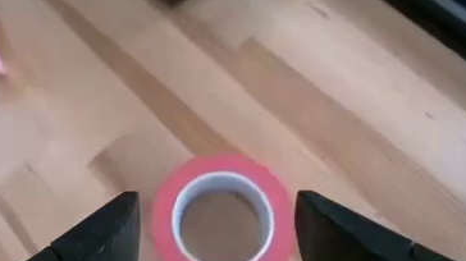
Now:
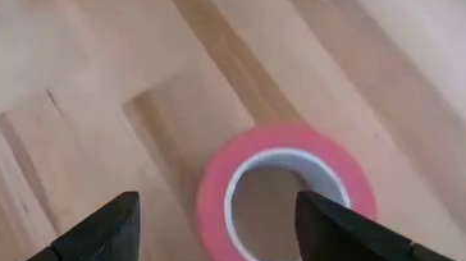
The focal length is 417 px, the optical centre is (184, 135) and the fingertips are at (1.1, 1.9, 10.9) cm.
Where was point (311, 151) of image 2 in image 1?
[239, 171]
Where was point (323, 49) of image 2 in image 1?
[240, 87]
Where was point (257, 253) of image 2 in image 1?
out of view
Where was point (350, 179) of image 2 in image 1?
[271, 186]
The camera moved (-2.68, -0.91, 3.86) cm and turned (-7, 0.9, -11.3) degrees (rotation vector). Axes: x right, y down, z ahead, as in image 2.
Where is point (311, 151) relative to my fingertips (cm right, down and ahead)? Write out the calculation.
Match in image 1: (239, 171)
Lens distortion: small
With the camera's turn undone = (239, 171) rotated by (7, -0.9, 11.3) degrees = (229, 130)
Disparity in x = 229 - 311 = -82 px
Pixels from centre = 229 - 184 = 45 px
Depth = (focal length * move right - pixels from centre * move ahead) / disparity = (417 * (-2.68) - 45 * 3.86) / (-82) = (-1117.56 - 173.7) / (-82) = -1291.26 / (-82) = 15.7 cm
Right of the camera = (x - centre x) * depth / focal length = (311 - 184) * 15.7 / 417 = 4.8 cm
Down from the camera = (y - centre y) * depth / focal length = (151 - 135) * 15.7 / 417 = 0.6 cm
Offset = (right, down, depth) - fingertips = (4.8, 0.6, 15.7) - (1.1, 1.9, 10.9) = (3.7, -1.3, 4.8) cm
If I closed now, would that point be between the fingertips? no
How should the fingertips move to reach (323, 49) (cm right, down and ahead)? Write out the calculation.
Match in image 1: (240, 87)
Lens distortion: small
With the camera's turn undone = (240, 87) rotated by (7, -0.9, 11.3) degrees = (248, 46)
Disparity in x = 248 - 323 = -75 px
Pixels from centre = 248 - 184 = 64 px
Depth = (focal length * move right - pixels from centre * move ahead) / disparity = (417 * (-2.68) - 64 * 3.86) / (-75) = (-1117.56 - 247.04) / (-75) = -1364.6 / (-75) = 18.2 cm
Right of the camera = (x - centre x) * depth / focal length = (323 - 184) * 18.2 / 417 = 6.1 cm
Down from the camera = (y - centre y) * depth / focal length = (49 - 135) * 18.2 / 417 = -3.8 cm
Offset = (right, down, depth) - fingertips = (6.1, -3.8, 18.2) - (1.1, 1.9, 10.9) = (5.0, -5.7, 7.3) cm
If I closed now, would that point be between the fingertips? no
